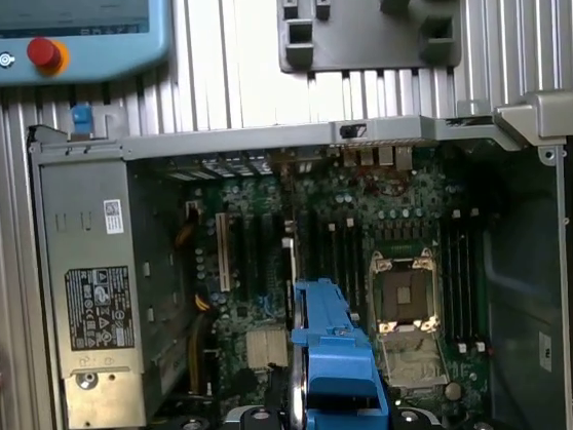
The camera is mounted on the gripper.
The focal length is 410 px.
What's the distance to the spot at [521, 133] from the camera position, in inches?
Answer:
about 11.8 inches
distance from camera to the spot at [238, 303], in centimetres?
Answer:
about 45.7 centimetres
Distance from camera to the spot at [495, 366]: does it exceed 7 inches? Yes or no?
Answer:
yes
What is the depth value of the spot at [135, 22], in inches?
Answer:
about 17.2 inches
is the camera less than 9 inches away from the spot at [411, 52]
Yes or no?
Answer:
no
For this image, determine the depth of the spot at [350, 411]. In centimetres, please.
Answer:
about 9.8 centimetres
